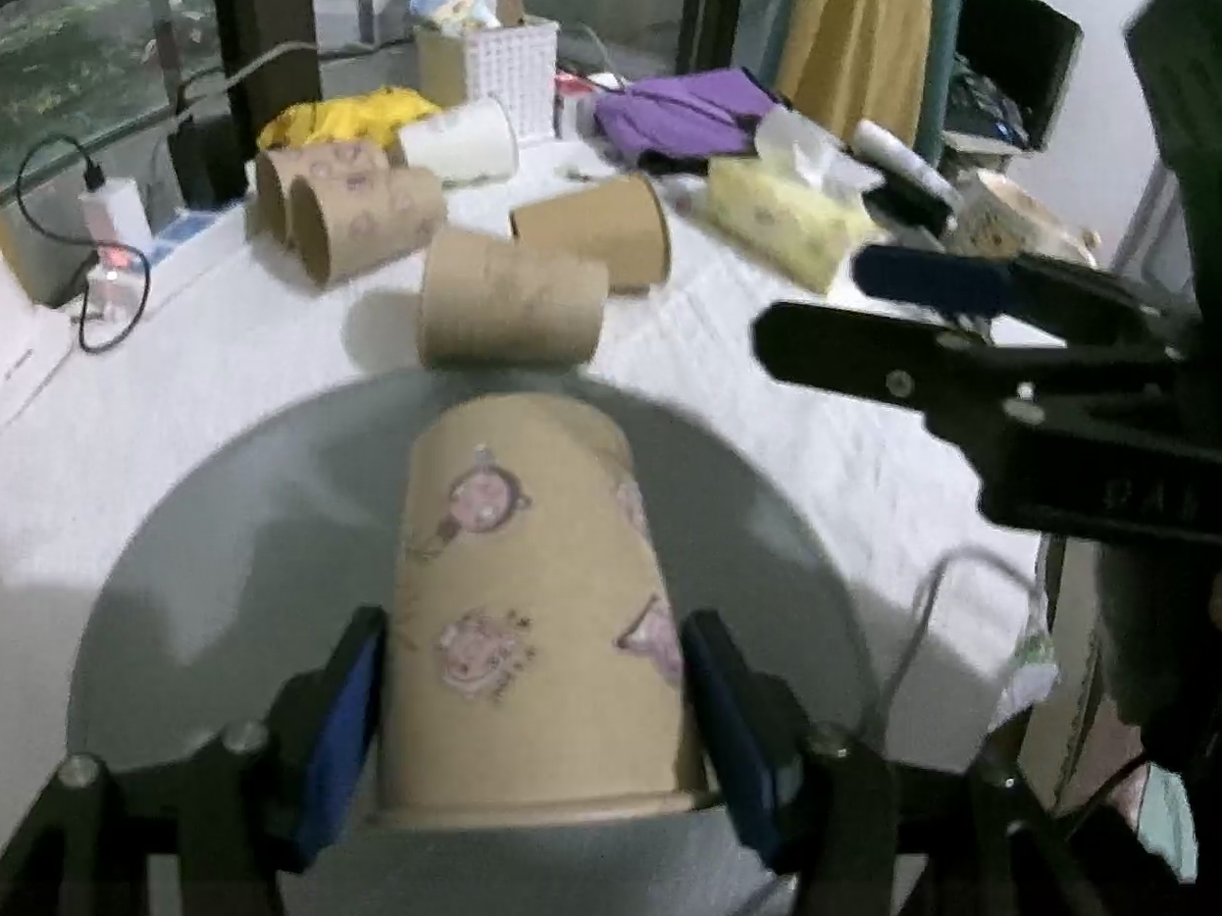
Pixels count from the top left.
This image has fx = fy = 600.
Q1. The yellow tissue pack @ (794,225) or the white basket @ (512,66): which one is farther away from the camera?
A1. the white basket

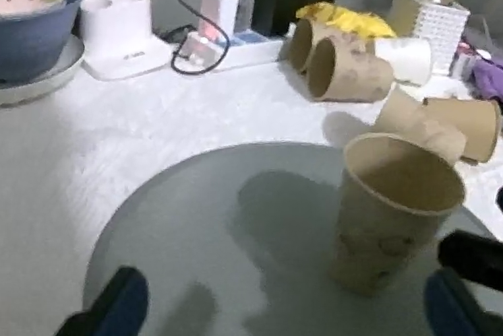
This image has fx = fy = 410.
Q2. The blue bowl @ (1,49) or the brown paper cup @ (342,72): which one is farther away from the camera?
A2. the brown paper cup

